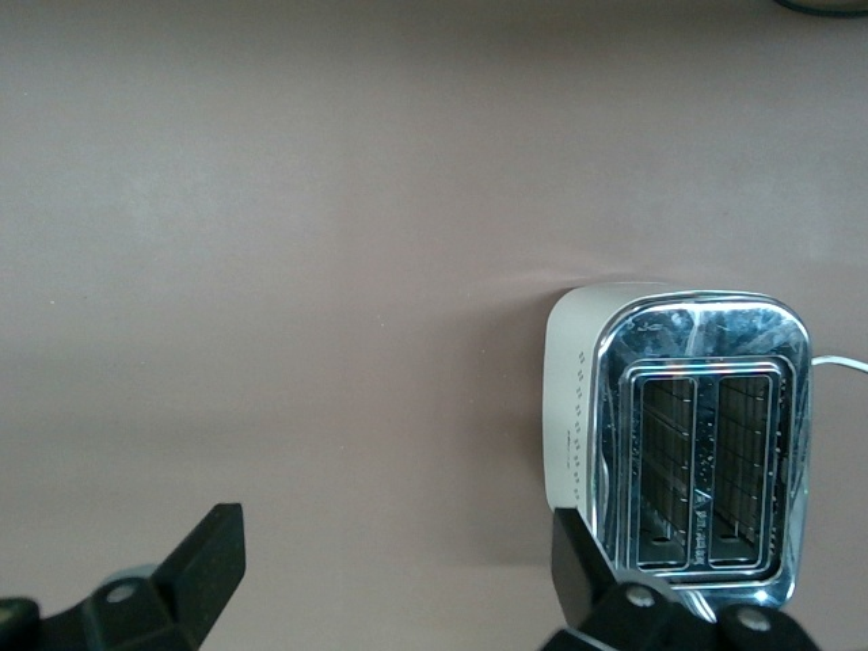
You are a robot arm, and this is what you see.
Is the toaster located at (677, 436) less than 20 centimeters from where the fingers end? Return a boolean.
False

